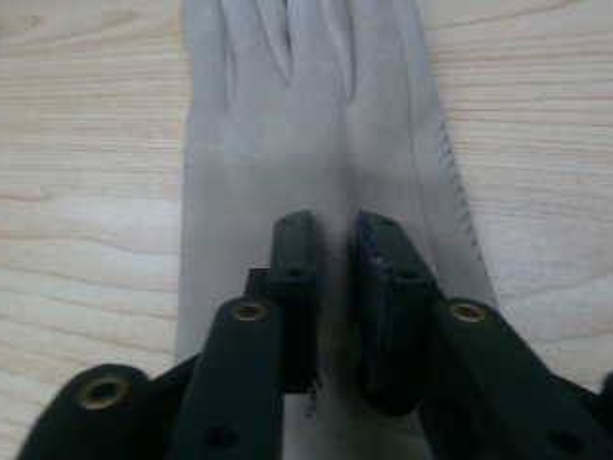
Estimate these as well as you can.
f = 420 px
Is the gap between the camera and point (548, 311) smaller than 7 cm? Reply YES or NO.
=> NO
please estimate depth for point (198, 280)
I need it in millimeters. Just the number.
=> 107
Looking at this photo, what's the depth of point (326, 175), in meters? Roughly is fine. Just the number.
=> 0.11
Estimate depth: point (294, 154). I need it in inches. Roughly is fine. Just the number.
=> 5
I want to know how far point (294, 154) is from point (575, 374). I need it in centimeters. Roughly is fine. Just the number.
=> 9
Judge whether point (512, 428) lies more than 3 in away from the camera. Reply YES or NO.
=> NO
